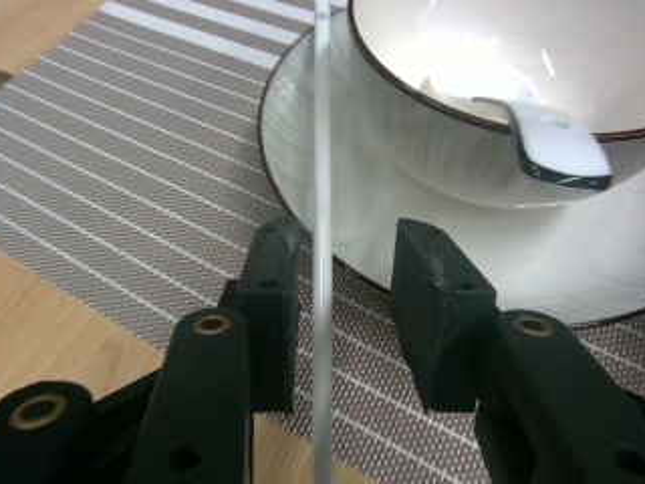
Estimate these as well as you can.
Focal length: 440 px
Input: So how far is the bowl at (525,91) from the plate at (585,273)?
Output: 7.5 cm
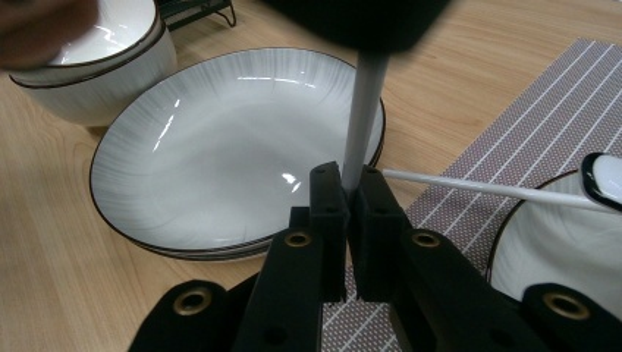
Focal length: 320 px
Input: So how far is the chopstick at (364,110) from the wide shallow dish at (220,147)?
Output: 17.7 cm
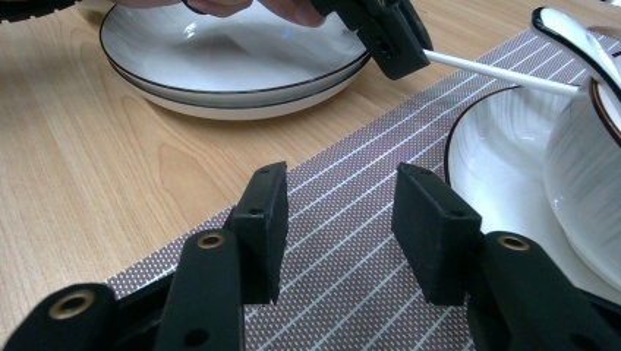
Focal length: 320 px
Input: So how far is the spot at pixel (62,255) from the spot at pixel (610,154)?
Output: 21.1 cm
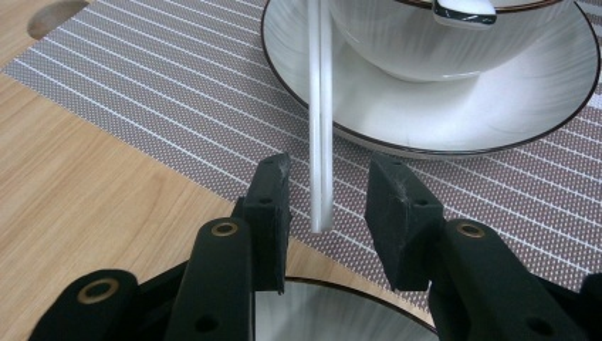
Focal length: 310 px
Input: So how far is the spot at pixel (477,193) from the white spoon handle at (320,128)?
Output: 9.7 cm
